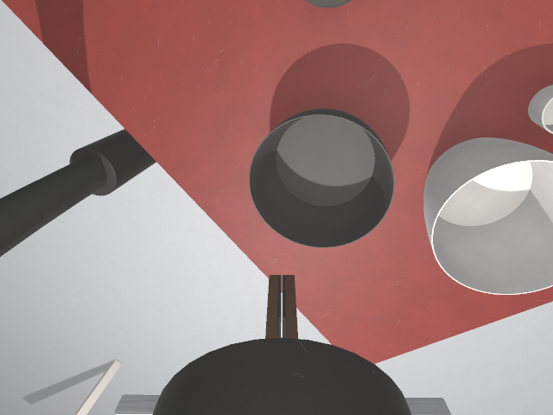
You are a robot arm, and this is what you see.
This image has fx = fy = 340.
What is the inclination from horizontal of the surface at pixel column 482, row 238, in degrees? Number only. 79
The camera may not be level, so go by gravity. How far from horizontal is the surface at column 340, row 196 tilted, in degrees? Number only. 0
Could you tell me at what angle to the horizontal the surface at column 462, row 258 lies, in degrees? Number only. 84
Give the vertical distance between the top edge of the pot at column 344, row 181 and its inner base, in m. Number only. 0.092
